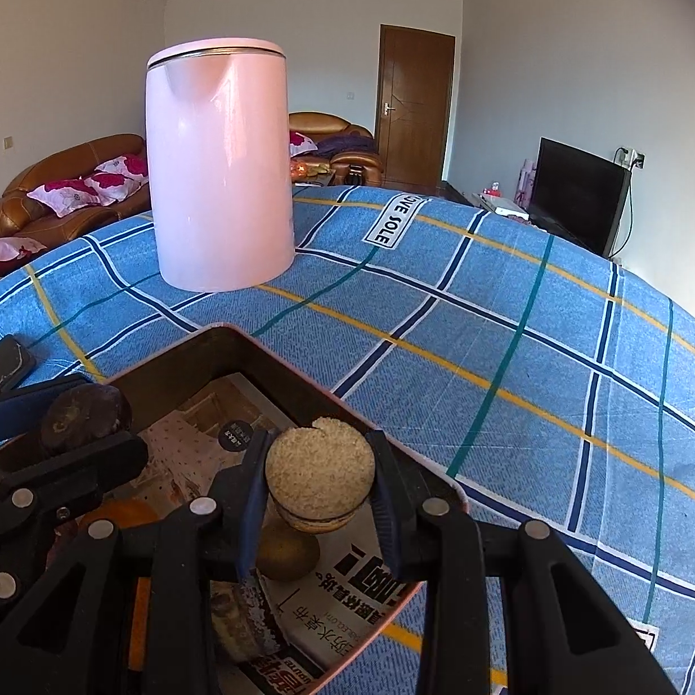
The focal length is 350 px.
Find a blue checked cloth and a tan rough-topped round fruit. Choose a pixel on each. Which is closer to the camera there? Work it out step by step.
Blue checked cloth: pixel (578, 404), depth ≈ 19.2 cm
Tan rough-topped round fruit: pixel (318, 470), depth ≈ 9.8 cm
Compare the depths: 9.8 < 19.2
Closer: tan rough-topped round fruit
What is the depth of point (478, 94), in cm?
247.8
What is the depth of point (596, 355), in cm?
21.8
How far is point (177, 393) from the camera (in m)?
0.18
